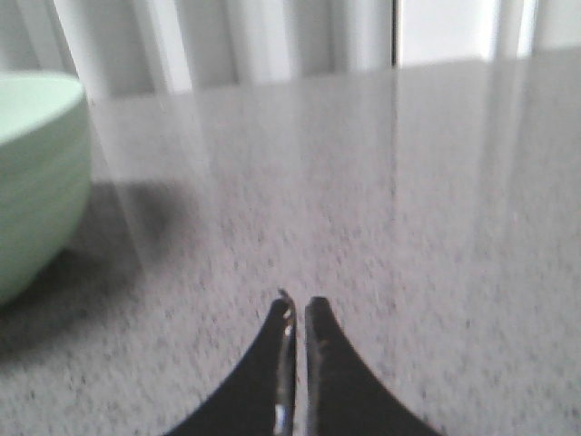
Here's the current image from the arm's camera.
The distance from the camera to pixel column 433, row 418 is 16 centimetres.
Between pixel column 171, row 224 and pixel column 295, row 338, the more distant from the lens is pixel column 171, row 224.
The 3D distance between pixel column 144, row 43 and pixel column 295, row 338 comes to 63 centimetres.
The distance of pixel column 171, row 224 from pixel column 286, row 213 is about 8 centimetres.
Out of pixel column 286, row 213 and pixel column 240, row 357, closest to the camera is pixel column 240, row 357.
